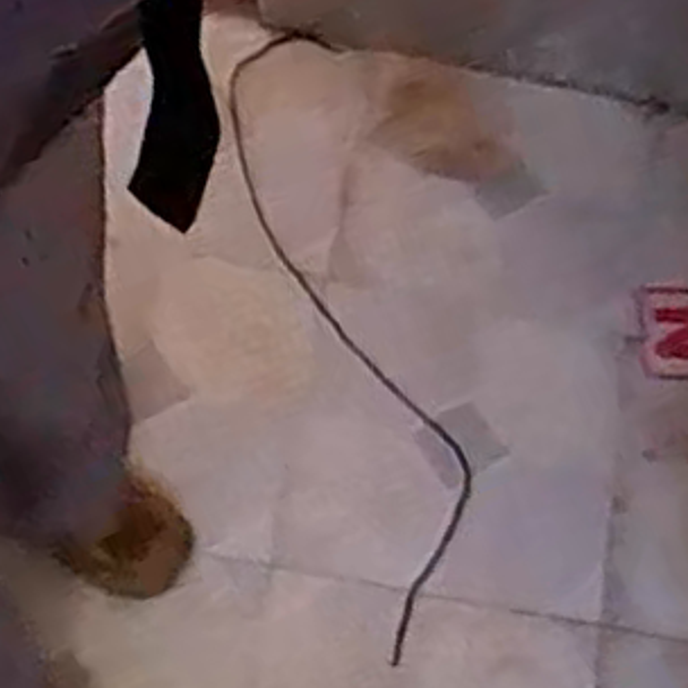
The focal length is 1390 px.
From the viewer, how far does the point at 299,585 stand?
1.26m

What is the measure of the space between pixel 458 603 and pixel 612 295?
1.215ft

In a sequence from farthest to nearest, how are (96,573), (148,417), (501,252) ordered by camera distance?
(501,252) → (148,417) → (96,573)

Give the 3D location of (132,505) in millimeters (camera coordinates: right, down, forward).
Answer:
(-183, 140, 1202)

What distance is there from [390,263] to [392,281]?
22 millimetres

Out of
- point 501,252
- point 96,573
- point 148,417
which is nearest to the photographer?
point 96,573

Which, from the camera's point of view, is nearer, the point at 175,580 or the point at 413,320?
the point at 175,580

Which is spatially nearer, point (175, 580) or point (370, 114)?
point (175, 580)

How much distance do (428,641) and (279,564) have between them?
6.08 inches

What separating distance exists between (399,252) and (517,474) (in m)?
0.28

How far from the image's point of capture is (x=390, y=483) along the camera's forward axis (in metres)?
1.32

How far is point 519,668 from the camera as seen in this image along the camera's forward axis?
123.2cm

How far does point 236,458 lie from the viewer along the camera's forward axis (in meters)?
1.31

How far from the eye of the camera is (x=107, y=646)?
3.967ft

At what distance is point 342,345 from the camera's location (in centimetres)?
139.8

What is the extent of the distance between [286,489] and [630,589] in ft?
1.09

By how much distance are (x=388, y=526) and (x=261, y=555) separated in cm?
12.2

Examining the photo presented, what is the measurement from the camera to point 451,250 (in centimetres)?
145.7

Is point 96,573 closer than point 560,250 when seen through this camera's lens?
Yes

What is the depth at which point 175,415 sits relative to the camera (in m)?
1.32

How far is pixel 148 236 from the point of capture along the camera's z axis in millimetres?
1411

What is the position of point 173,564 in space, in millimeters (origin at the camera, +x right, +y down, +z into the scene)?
(-151, 196, 1226)

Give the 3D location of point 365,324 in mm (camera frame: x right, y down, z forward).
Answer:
(22, -19, 1411)
